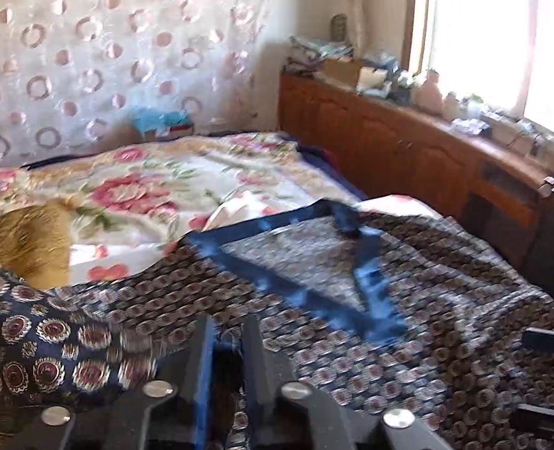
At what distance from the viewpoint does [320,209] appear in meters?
0.470

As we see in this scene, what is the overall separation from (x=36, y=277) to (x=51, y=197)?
83.4 cm

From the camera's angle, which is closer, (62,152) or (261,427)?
(261,427)

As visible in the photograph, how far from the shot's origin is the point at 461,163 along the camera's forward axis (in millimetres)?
1258

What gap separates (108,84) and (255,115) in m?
0.987

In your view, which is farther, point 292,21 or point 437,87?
point 292,21

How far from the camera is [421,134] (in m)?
1.399

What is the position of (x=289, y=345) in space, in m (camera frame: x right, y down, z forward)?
(0.012, 0.101, 0.271)

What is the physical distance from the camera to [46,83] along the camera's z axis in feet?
4.547

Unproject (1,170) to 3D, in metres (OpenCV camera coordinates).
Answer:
(-1.044, -0.231, 0.947)

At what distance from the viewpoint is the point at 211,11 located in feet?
5.467

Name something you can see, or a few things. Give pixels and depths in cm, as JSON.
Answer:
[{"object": "cluttered wooden sideboard", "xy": [428, 152], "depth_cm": 139.2}, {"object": "circle-patterned curtain", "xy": [77, 54], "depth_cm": 141.2}, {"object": "floral bedspread", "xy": [153, 184], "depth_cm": 101.9}]

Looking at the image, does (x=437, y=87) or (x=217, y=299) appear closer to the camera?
(x=217, y=299)

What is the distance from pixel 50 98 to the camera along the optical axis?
1.441m

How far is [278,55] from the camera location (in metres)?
2.047

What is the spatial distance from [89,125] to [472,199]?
2.010 metres

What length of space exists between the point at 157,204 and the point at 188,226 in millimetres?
153

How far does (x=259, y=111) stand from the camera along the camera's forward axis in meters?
2.183
